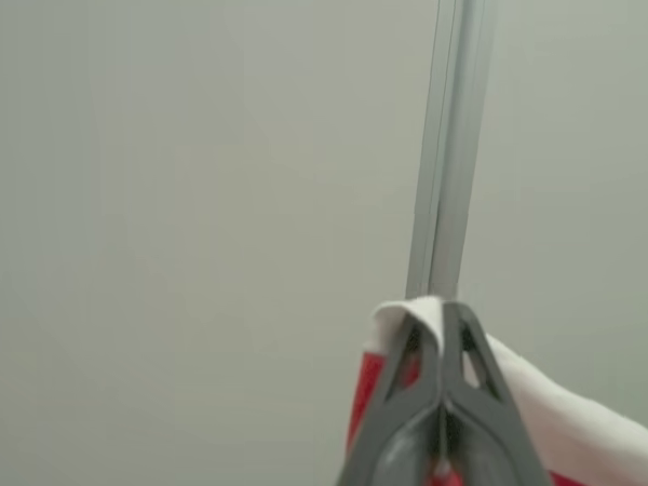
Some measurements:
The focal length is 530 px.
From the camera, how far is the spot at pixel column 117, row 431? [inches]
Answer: ~21.2 inches.
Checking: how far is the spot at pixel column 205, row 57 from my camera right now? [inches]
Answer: ~20.1 inches.
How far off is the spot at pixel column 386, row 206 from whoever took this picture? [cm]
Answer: ~58.2 centimetres.
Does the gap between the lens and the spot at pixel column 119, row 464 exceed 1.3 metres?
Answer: No.
